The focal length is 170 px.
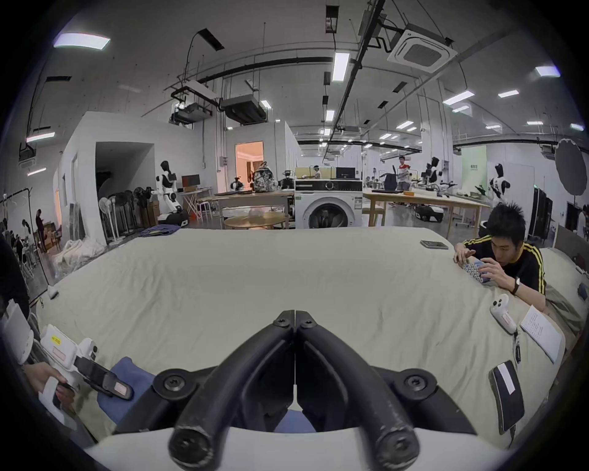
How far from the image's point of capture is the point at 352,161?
7.288 m

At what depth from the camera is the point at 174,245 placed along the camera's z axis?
78.7 centimetres

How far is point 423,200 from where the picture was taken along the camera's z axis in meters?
1.322

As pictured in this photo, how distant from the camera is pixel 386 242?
2.497 ft

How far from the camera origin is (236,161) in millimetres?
6134

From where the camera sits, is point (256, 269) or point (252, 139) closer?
point (256, 269)

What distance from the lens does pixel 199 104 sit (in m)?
4.168

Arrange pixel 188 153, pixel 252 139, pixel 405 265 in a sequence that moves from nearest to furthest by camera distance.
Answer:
pixel 405 265 < pixel 188 153 < pixel 252 139

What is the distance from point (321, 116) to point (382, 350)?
28.501ft

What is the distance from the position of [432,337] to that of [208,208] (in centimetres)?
511.1

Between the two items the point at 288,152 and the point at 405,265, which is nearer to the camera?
the point at 405,265

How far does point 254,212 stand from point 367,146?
717.4 cm

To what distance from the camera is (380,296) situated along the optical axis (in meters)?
0.408

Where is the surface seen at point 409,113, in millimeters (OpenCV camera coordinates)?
(4839, -5145, 5074)

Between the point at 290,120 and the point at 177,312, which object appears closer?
the point at 177,312

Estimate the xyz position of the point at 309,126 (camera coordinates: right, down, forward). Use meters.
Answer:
(0.731, -5.083, 7.124)

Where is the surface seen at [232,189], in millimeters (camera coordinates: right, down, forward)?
(-1337, -1001, 3572)

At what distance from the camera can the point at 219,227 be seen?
346.3cm

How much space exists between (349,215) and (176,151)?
5719 millimetres

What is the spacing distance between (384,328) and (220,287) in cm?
45.2

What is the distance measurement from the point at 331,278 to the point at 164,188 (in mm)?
4106

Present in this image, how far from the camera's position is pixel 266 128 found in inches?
222.49

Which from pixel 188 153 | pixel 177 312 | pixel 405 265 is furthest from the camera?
pixel 188 153
